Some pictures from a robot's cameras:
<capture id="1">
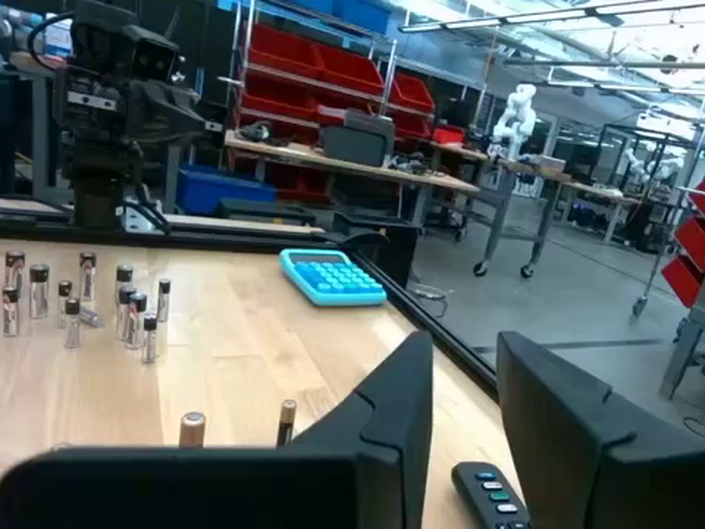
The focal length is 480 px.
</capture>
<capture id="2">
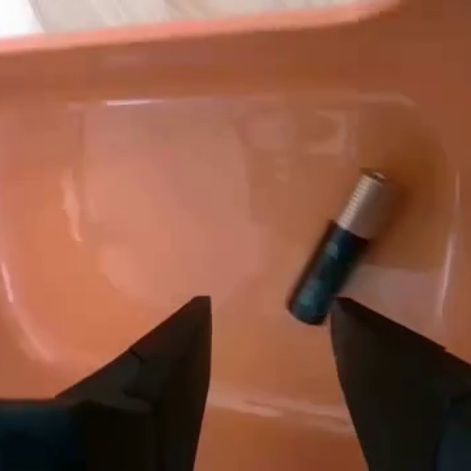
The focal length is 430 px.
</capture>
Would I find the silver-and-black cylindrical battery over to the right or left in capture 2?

right

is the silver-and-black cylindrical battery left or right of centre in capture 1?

left

